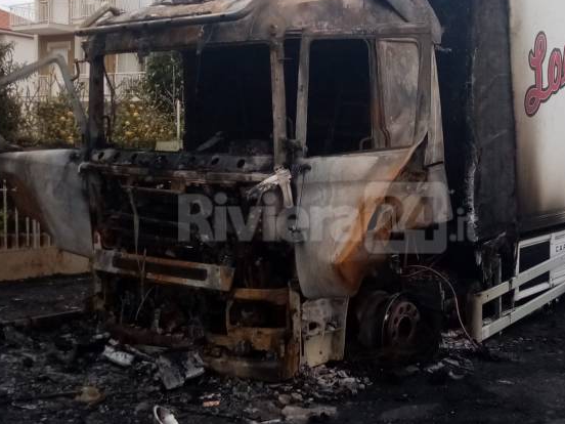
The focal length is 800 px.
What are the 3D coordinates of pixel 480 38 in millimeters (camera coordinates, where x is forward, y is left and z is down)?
(6276, -1567, -1373)

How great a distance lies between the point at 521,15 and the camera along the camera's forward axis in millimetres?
6762

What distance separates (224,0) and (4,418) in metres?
3.12

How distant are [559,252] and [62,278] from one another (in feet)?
18.9

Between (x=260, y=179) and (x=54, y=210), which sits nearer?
(x=260, y=179)

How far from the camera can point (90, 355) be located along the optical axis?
20.7ft

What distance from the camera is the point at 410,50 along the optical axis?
227 inches

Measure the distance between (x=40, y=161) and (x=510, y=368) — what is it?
4188 millimetres

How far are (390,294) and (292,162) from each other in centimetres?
160

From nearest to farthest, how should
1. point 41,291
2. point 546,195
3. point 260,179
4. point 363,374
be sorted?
point 260,179
point 363,374
point 546,195
point 41,291

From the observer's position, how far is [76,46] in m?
29.2

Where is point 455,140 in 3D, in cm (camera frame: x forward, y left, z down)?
(635, -139, -57)

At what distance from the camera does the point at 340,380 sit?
5.92 meters

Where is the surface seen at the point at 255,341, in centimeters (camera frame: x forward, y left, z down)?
(548, 18, 88)

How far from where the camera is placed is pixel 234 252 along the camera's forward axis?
5.37m

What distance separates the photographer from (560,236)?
26.4 feet

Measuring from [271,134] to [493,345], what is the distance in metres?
3.13

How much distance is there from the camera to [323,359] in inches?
227

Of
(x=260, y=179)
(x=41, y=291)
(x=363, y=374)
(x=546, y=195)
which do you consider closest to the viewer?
(x=260, y=179)

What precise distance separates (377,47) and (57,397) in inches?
129

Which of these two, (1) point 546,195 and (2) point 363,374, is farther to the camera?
(1) point 546,195

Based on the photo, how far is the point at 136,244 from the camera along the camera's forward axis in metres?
5.85
